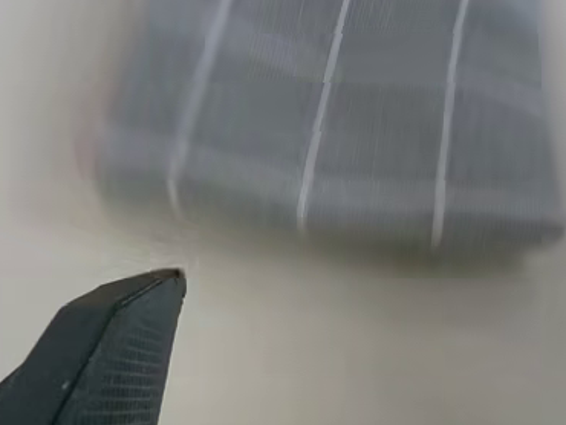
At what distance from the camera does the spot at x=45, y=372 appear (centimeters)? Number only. 7
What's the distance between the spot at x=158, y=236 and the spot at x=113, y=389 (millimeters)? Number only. 115
